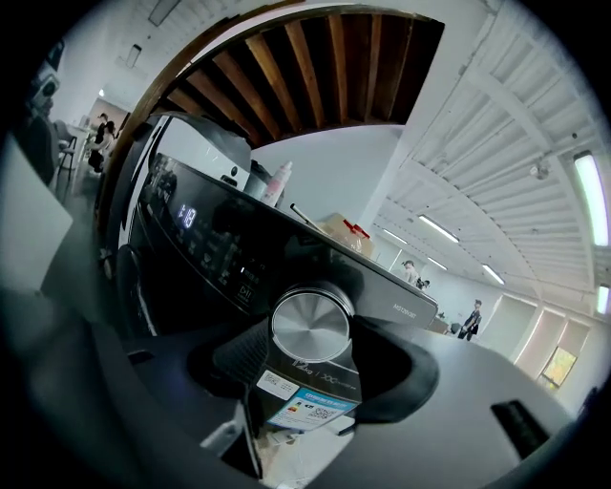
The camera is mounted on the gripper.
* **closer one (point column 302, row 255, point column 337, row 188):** Point column 302, row 255.
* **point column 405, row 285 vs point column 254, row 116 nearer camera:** Point column 405, row 285.
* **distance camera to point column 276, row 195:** 62 cm.
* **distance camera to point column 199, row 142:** 42 cm.
